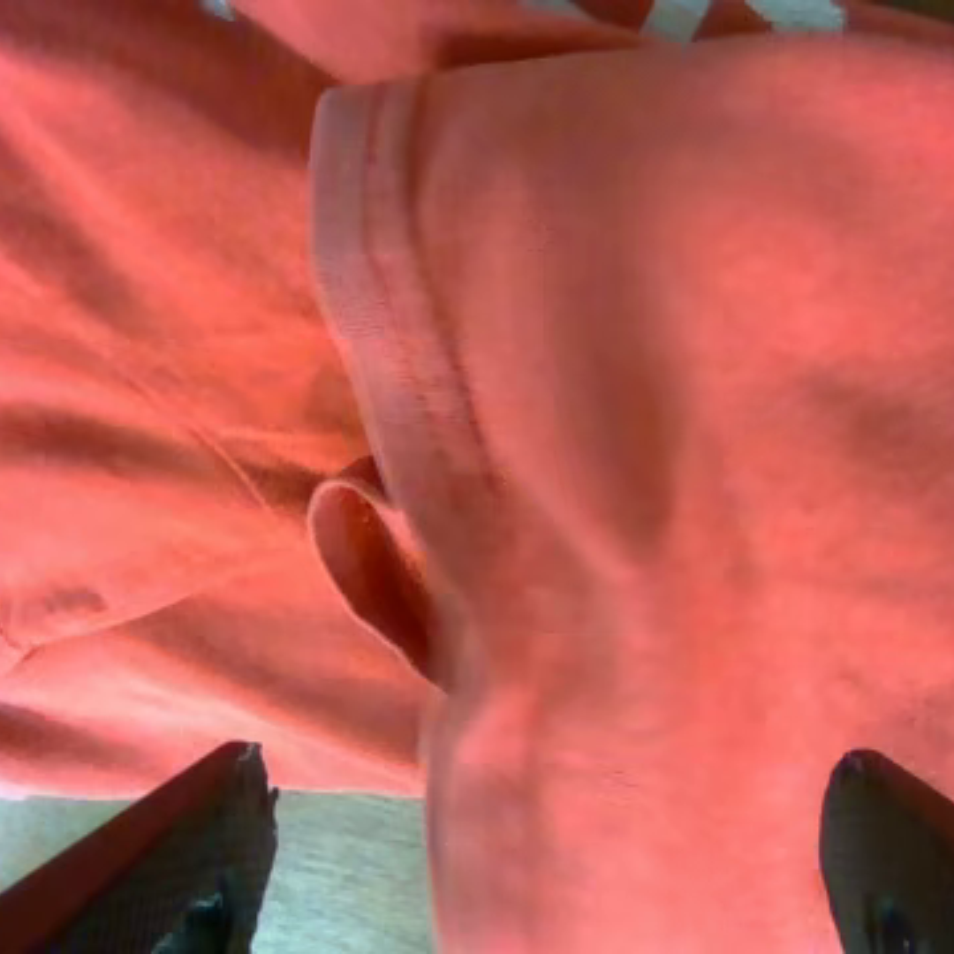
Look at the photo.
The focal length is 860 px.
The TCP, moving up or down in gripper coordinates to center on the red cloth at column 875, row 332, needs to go 3.6 centimeters up.
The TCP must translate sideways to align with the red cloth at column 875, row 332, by 5.0 centimeters to the right.
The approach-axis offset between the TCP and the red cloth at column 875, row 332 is 5.8 centimeters.
